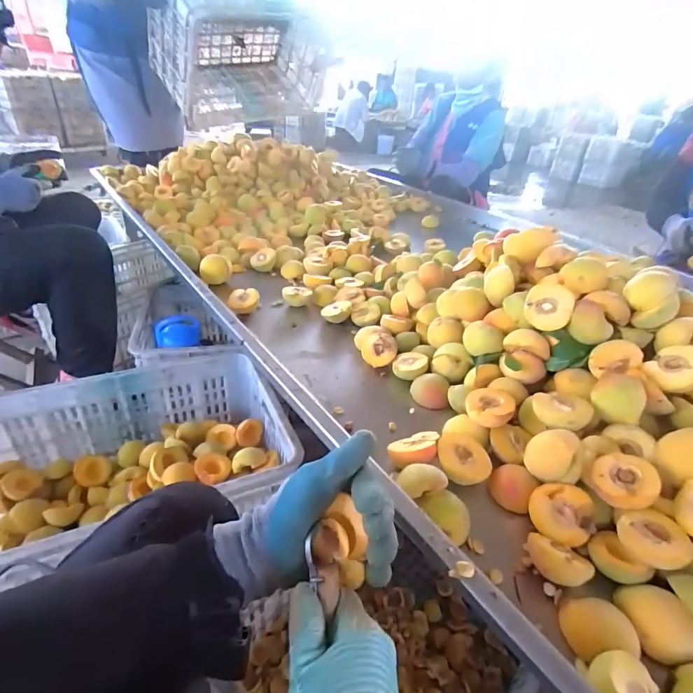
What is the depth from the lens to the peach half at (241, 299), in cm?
78.5
